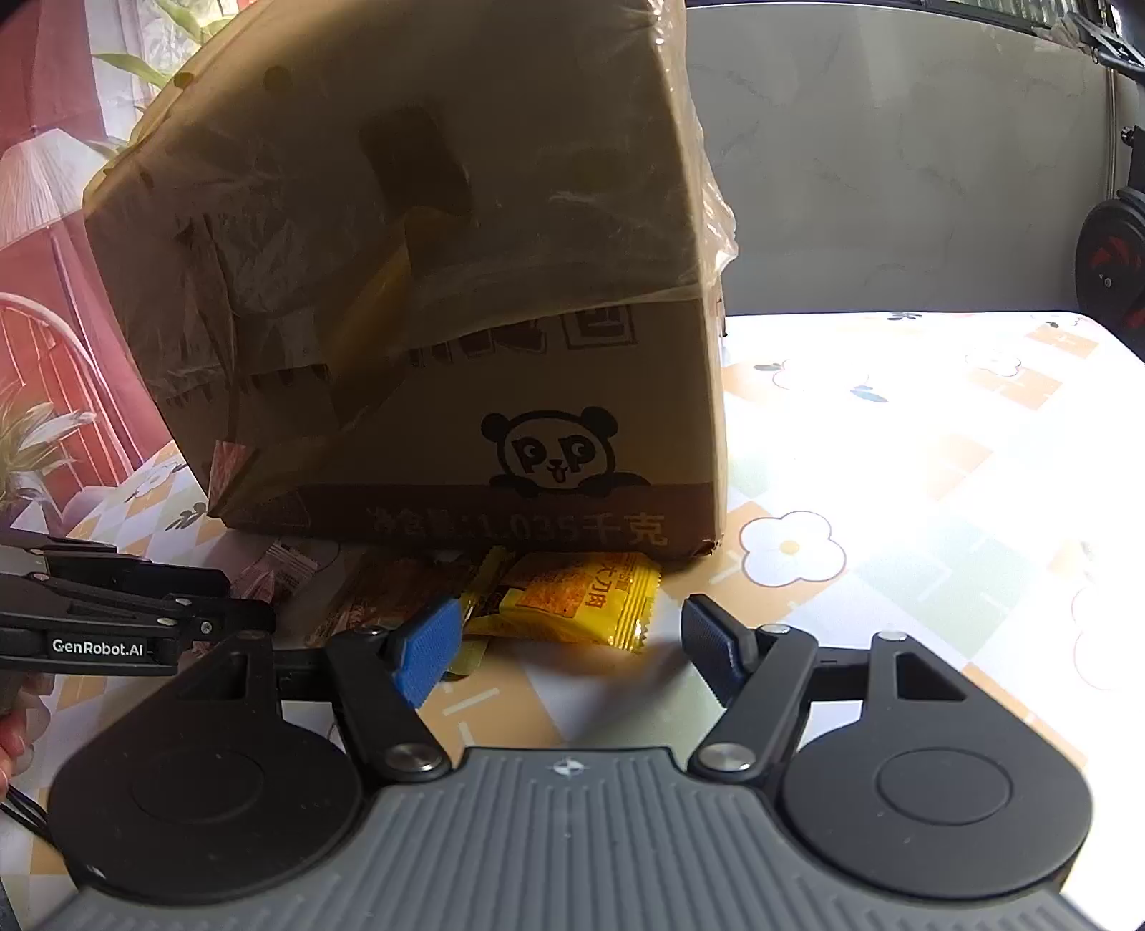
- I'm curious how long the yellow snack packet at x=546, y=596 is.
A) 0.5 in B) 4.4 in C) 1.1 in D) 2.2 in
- D
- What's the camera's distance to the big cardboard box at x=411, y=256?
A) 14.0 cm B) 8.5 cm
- A
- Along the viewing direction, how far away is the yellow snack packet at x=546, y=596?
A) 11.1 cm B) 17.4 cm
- B
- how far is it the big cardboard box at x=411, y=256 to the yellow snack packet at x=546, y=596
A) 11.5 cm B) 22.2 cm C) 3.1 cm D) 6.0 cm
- A
